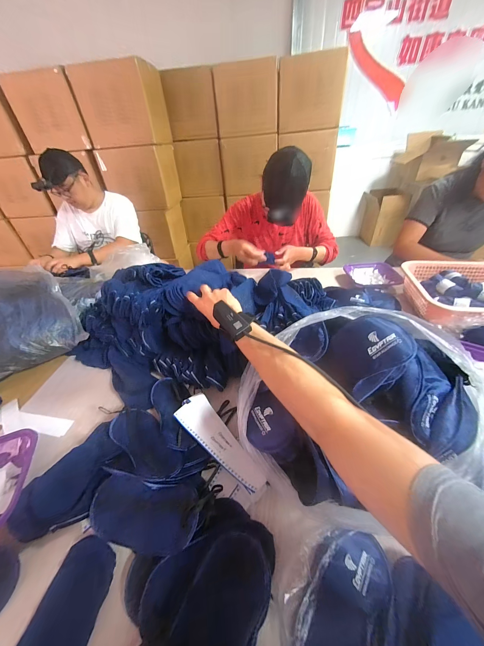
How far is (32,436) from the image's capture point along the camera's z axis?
1.546 ft

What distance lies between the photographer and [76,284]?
86.5 centimetres

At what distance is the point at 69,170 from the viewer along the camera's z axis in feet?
4.049

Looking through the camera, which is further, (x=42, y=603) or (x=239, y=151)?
(x=239, y=151)

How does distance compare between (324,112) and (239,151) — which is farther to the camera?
(239,151)

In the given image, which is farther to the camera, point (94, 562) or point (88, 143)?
point (88, 143)

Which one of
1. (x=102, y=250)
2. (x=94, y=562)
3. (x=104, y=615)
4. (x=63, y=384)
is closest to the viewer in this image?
(x=104, y=615)

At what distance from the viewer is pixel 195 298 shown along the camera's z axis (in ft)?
1.670

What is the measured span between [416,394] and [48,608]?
584mm

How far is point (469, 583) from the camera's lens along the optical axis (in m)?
0.150

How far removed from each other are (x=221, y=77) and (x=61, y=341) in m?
2.353

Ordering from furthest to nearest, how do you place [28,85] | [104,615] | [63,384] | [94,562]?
1. [28,85]
2. [63,384]
3. [94,562]
4. [104,615]

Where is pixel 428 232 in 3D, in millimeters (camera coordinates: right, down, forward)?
(888, -429, 1109)

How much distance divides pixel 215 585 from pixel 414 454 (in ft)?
0.988

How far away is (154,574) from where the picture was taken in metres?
0.320

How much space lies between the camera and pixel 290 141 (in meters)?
1.996

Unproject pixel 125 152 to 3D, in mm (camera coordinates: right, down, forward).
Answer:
(-876, -1276, 1742)

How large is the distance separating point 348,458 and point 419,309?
0.716 m

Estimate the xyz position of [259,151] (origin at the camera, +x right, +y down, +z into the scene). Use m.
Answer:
(0.161, -1.537, 2.085)

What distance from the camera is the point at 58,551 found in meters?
0.359

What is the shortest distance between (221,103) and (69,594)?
2.724 m

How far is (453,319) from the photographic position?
64.2cm

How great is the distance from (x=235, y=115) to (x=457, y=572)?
265.3 centimetres
